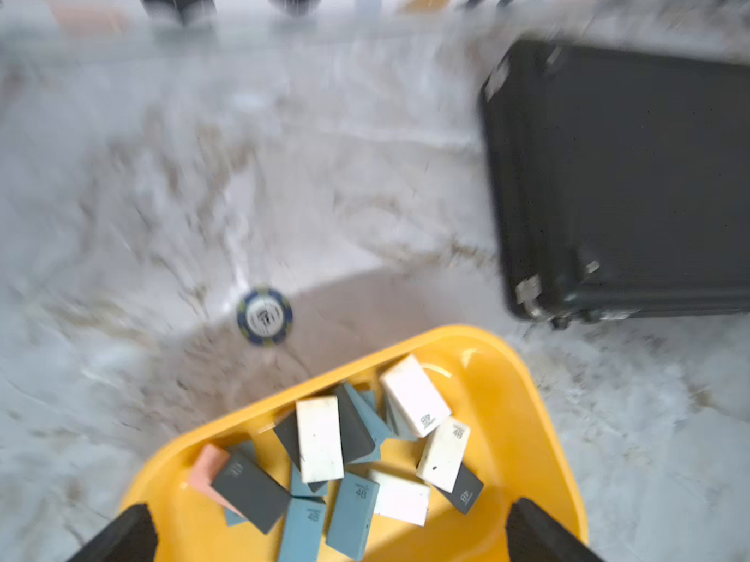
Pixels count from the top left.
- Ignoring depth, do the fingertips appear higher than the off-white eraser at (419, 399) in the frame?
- no
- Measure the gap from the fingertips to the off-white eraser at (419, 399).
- 148 mm
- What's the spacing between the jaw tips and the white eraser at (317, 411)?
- 124 mm
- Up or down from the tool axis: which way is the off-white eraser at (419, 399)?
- down
